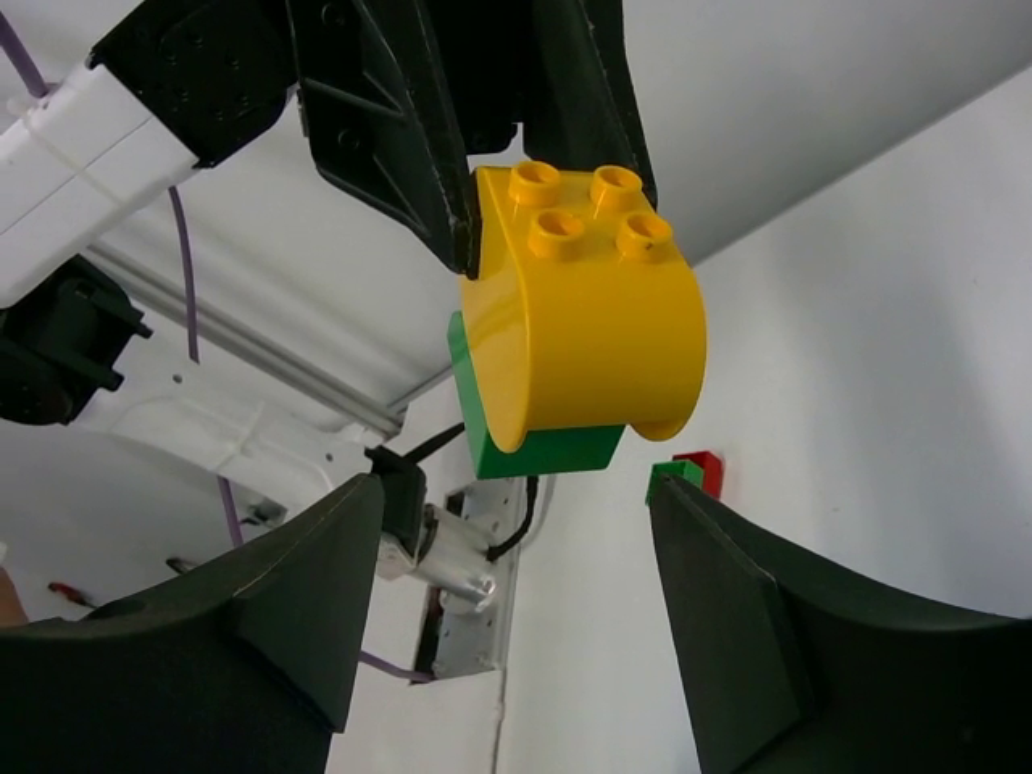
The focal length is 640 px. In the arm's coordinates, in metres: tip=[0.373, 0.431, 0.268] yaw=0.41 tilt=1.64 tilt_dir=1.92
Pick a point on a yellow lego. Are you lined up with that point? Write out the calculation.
Yellow lego: pixel (582, 307)
Where the gripper would land if lowered vertically: (940, 753)
Gap right in the image ≈ 0.048 m (measured parallel to the ground, though from here the point appears left of the landing spot)
Gap up in the image ≈ -0.009 m (measured parallel to the ground, though from here the point appears above the landing spot)
Image right, in the arm's axes = (cos(yaw), sin(yaw)) = (cos(0.41), sin(0.41)) = (0.917, 0.399)
Image up, in the arm's axes = (-sin(yaw), cos(yaw)) = (-0.399, 0.917)
Move = gap right × image right + gap up × image up = 0.048 × (0.917, 0.399) + (-0.009) × (-0.399, 0.917) = (0.048, 0.011) m
New position = tip + move = (0.373, 0.431) + (0.048, 0.011) = (0.421, 0.442) m
Length of the move = √(0.048² + 0.011²) = 0.049 m
Lined up (within 0.02 m)? 0.049 ≥ 0.02, so no
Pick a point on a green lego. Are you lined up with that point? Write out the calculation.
Green lego: pixel (571, 450)
Where the gripper would land if lowered vertically: (940, 753)
Gap right in the image ≈ 0.022 m (measured parallel to the ground, though from here the point appears left of the landing spot)
Gap up in the image ≈ -0.006 m (measured parallel to the ground, though from here the point appears above the landing spot)
Image right, in the arm's axes = (cos(yaw), sin(yaw)) = (cos(0.41), sin(0.41)) = (0.917, 0.399)
Image up, in the arm's axes = (-sin(yaw), cos(yaw)) = (-0.399, 0.917)
Move = gap right × image right + gap up × image up = 0.022 × (0.917, 0.399) + (-0.006) × (-0.399, 0.917) = (0.023, 0.003) m
New position = tip + move = (0.373, 0.431) + (0.023, 0.003) = (0.396, 0.434) m
Length of the move = √(0.023² + 0.003²) = 0.023 m
Lined up (within 0.02 m)? 0.023 ≥ 0.02, so no
